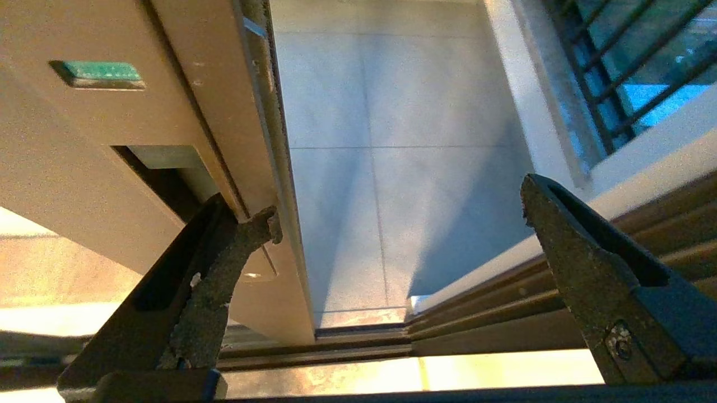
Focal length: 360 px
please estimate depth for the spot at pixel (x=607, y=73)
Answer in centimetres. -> About 120.4 cm.
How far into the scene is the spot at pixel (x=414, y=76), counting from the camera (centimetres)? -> About 156.5 cm.
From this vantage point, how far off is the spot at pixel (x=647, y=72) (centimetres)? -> About 105.9 cm.
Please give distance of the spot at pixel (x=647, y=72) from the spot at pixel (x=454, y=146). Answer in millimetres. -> About 637 mm.
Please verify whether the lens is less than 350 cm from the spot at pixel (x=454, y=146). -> Yep.
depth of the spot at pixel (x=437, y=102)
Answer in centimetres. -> About 152.5 cm.
